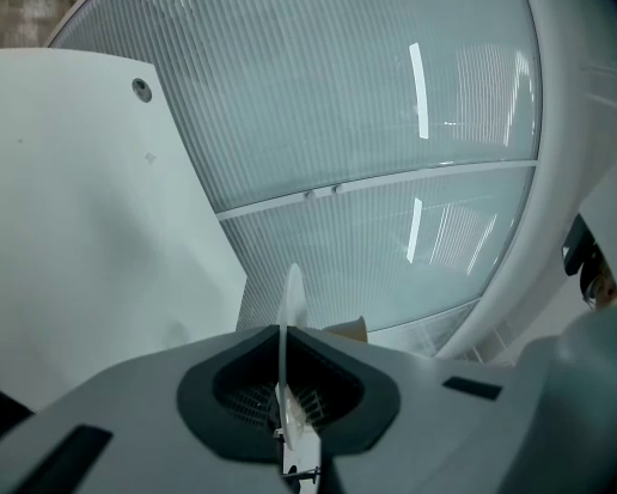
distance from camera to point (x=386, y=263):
888 millimetres.
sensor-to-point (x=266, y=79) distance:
403 millimetres.
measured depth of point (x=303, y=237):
745 millimetres.
